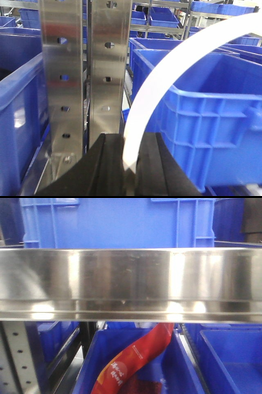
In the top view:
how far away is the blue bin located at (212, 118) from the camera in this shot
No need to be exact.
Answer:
Approximately 0.28 m.
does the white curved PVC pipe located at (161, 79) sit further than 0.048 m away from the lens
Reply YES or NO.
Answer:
YES.
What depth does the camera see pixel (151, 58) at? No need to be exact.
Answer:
Approximately 0.64 m.
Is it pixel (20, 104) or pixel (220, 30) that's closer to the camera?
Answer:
Pixel (220, 30).
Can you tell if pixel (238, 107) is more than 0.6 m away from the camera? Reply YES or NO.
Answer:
NO.
